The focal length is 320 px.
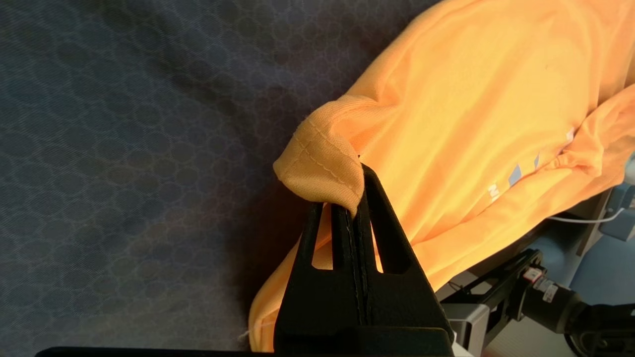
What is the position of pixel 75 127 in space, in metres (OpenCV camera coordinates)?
(-0.069, -0.016, 0.092)

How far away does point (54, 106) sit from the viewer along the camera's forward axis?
0.288 feet

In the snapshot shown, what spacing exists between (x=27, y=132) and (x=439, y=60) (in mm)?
165

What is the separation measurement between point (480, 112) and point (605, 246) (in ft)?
4.612

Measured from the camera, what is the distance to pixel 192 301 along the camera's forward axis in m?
0.133

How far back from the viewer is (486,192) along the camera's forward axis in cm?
24.7

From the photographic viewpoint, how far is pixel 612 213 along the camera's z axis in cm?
105.2

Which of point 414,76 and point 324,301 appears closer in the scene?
point 324,301

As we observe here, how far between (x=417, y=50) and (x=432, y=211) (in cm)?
9.9

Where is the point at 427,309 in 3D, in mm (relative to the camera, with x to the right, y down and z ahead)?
(26, 30, 76)

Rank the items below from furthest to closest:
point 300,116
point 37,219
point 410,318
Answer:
point 300,116, point 37,219, point 410,318

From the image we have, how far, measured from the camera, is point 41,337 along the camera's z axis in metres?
0.104

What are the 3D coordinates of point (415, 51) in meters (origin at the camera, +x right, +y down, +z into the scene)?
(0.046, -0.061, 0.149)

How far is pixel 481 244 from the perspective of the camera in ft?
0.784

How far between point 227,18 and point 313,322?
0.097 m

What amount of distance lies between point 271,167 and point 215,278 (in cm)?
5.2

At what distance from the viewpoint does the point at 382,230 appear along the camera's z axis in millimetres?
102

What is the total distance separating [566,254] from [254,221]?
1.445 metres

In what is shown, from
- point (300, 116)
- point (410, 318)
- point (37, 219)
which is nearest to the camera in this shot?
point (410, 318)

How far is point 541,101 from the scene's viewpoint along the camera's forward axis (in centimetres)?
25.5

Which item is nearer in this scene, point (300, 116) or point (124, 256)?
point (124, 256)

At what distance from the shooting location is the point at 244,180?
0.131m

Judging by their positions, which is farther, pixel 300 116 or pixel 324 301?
pixel 300 116
